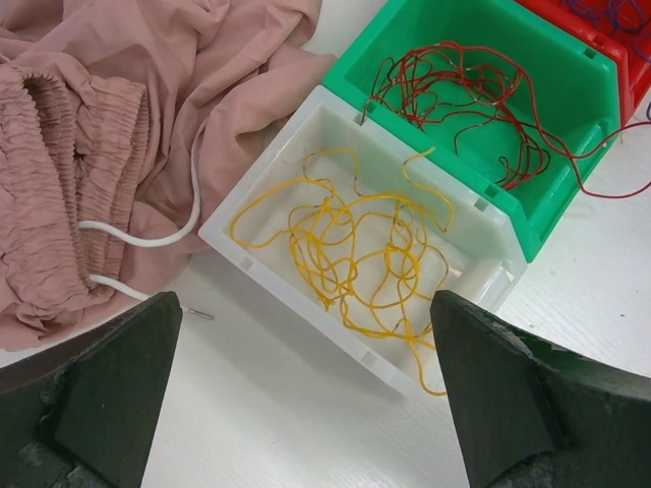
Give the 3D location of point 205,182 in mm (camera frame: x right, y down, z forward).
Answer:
(-79, -41, 288)

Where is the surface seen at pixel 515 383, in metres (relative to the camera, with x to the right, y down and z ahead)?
(0.039, 0.029, 0.090)

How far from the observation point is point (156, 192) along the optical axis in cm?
33.0

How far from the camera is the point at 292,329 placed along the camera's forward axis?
325mm

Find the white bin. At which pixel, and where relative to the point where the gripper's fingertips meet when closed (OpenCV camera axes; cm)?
(263,162), offset (-3.0, -6.9, 11.7)

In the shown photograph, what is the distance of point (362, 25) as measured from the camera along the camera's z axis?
14.41 inches

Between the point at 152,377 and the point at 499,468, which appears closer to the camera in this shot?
the point at 499,468

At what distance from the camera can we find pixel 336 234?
331 mm

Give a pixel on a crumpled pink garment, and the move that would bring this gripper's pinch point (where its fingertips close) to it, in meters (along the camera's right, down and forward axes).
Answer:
[75,132], offset (-0.162, -0.094, 0.141)

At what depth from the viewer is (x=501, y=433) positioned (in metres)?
0.10

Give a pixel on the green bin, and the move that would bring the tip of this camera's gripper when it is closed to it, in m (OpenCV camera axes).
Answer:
(573,112), offset (0.181, -0.111, 0.163)

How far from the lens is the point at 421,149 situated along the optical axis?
267 millimetres

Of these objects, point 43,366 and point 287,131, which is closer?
point 43,366

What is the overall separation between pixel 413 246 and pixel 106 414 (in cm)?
26.6

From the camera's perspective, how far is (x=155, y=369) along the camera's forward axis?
122 millimetres

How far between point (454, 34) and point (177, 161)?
22.2 cm

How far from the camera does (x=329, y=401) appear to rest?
0.32 meters

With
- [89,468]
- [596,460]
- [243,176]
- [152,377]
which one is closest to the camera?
[596,460]

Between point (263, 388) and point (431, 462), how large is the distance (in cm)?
12.9

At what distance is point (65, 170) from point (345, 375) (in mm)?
233
